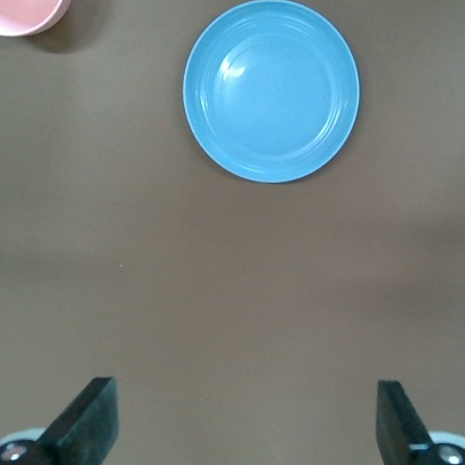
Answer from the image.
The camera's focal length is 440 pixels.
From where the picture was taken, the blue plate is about 20.2 inches away.
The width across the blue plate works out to 7.9 inches.
